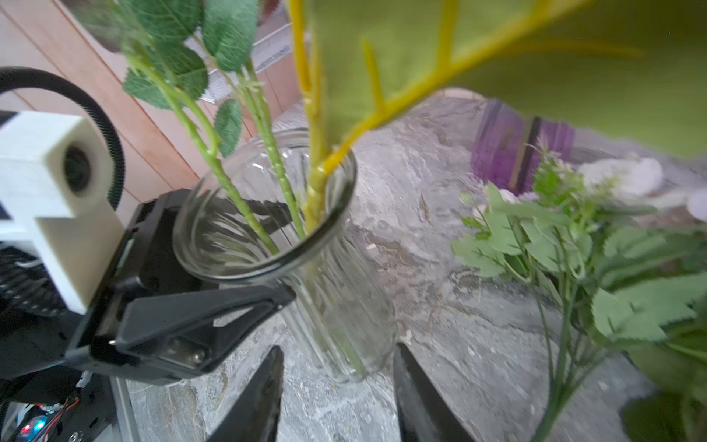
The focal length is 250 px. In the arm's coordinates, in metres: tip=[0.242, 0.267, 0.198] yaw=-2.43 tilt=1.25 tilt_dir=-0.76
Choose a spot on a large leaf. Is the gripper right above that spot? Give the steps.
Large leaf: at (229, 30)
Where the gripper would land: (404, 427)
Error right in the image ≈ -0.037 m
Error up in the image ≈ 0.119 m
Image right, in the arm's axes = (cos(yaw), sin(yaw)) = (cos(-2.43), sin(-2.43)) = (-0.757, -0.653)
Image up, in the arm's axes = (-sin(yaw), cos(yaw)) = (0.653, -0.757)
Move = error right × image right + error up × image up = -0.037 × (-0.757, -0.653) + 0.119 × (0.653, -0.757) = (0.106, -0.066) m
Target = tip + move = (0.242, 0.267) + (0.106, -0.066) = (0.348, 0.201) m
Distance to move = √(0.106² + (-0.066)²) = 0.125 m
Lined up (within 0.02 m)? 0.125 ≥ 0.02, so no
